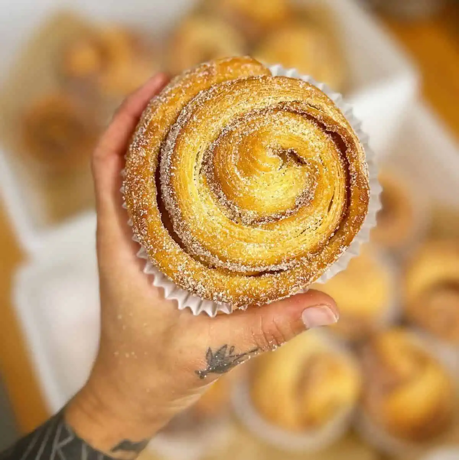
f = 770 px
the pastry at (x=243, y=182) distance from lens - 11.5 inches
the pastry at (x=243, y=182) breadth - 3.6 inches
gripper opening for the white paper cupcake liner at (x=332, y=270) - 3.8 inches
